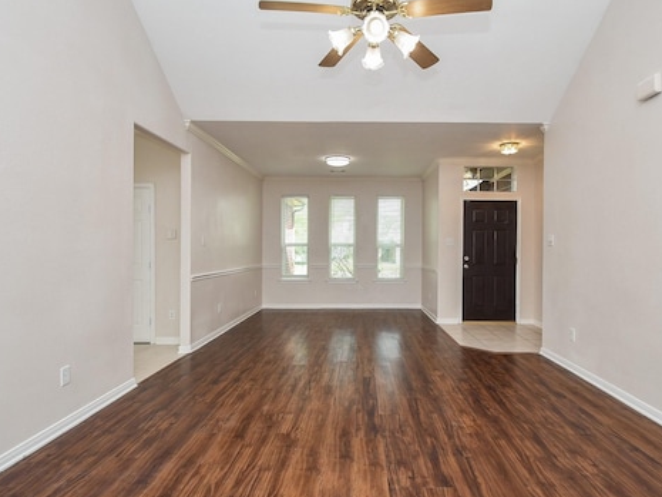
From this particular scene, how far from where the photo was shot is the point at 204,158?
16.1 feet

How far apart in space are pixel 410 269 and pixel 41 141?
20.2 ft

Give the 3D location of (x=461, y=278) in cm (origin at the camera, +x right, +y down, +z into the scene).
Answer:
(214, 48, 593)

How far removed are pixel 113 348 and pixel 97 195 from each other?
117 centimetres

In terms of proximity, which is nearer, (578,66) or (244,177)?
(578,66)

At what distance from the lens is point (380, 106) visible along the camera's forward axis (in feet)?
12.9

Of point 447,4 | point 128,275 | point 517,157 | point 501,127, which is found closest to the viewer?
point 447,4

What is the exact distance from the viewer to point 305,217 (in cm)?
779

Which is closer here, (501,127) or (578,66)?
(578,66)

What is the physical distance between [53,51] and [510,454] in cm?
365

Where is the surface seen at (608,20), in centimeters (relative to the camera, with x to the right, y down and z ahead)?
(232, -190, 287)

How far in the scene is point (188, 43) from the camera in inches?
139

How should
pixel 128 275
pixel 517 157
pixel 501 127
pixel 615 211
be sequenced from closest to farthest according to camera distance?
pixel 615 211, pixel 128 275, pixel 501 127, pixel 517 157

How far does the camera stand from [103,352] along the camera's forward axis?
10.1 ft

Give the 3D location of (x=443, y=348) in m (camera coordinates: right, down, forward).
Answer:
(1.38, 1.20, 4.48)

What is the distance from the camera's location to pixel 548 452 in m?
2.10

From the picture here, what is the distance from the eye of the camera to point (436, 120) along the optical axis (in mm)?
3995

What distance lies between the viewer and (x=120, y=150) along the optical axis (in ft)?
10.5

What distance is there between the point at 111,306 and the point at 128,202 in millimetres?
848

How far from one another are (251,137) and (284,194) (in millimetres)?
2902

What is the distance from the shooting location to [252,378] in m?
3.61

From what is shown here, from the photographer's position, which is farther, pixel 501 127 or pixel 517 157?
pixel 517 157

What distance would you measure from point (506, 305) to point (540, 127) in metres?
3.03
